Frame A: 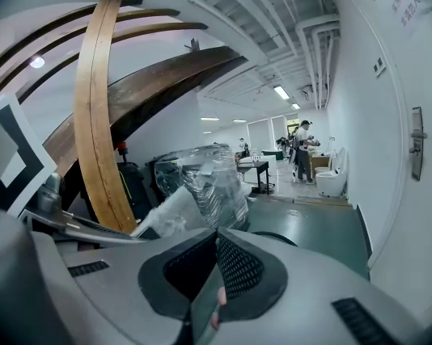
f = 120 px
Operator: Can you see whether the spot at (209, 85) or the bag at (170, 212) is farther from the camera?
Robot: the spot at (209, 85)
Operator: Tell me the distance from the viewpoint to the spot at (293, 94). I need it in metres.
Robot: 3.14 meters
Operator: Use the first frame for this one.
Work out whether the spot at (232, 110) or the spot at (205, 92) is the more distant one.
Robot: the spot at (232, 110)
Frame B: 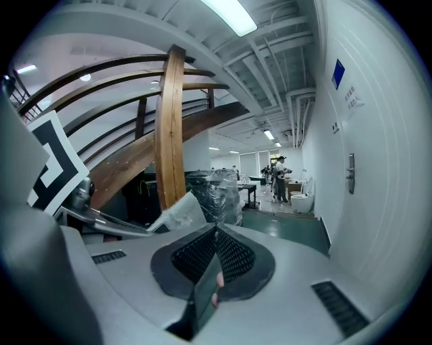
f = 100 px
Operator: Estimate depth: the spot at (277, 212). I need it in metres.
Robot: 2.37 meters
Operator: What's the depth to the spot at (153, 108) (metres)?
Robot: 1.67 meters
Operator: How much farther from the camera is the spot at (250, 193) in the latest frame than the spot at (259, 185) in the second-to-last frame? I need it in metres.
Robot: 0.46 meters
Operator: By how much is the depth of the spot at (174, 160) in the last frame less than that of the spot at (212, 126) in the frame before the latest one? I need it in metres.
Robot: 3.83 meters
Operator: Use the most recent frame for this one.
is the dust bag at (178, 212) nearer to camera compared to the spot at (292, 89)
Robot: yes
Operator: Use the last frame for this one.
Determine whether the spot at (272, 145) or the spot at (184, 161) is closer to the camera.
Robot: the spot at (184, 161)
